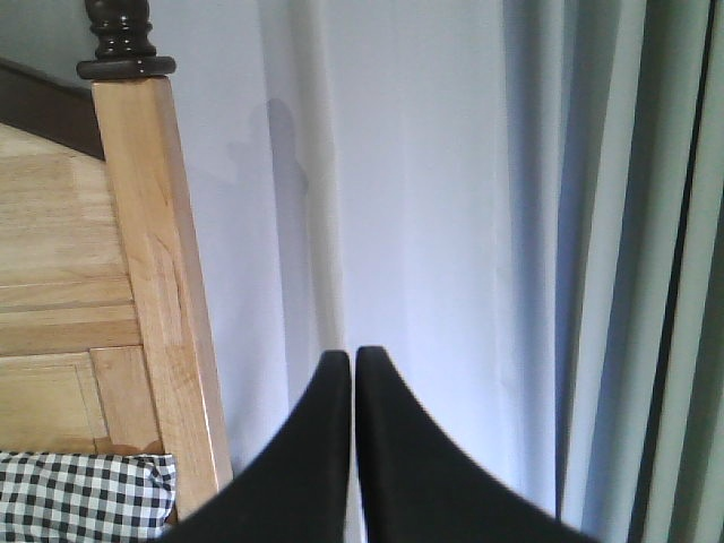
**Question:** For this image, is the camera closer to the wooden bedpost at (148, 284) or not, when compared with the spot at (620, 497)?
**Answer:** Yes.

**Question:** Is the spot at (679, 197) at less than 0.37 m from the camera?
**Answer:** No.

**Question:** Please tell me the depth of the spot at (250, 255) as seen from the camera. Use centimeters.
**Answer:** Approx. 77.5 cm.

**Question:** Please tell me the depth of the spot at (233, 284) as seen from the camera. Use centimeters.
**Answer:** Approx. 78.2 cm.

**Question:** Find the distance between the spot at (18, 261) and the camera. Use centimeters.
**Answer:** Approx. 63.3 cm.

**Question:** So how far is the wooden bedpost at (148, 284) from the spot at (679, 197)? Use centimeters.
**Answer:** Approx. 70.9 cm.

